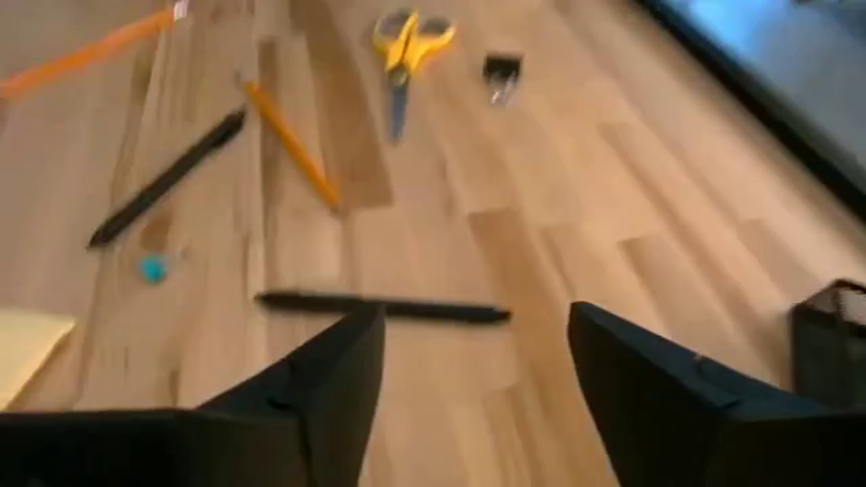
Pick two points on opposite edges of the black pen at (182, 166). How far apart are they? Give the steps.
Actual size ≈ 14.3 cm
Endpoints: (88, 247), (244, 114)
Size in the image = √((244 - 88)² + (247 - 114)²) = 205 px
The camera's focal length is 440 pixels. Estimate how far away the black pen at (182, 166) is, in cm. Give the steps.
Distance from the camera = focal length × actual size / size in the image = 440 × 14.3 / 205 = 30.7 cm
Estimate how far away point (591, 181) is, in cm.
32.7
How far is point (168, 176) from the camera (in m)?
0.301
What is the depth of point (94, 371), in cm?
22.4
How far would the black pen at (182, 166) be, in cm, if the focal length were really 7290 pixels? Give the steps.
Distance from the camera = focal length × actual size / size in the image = 7290 × 14.3 / 205 = 508.5 cm
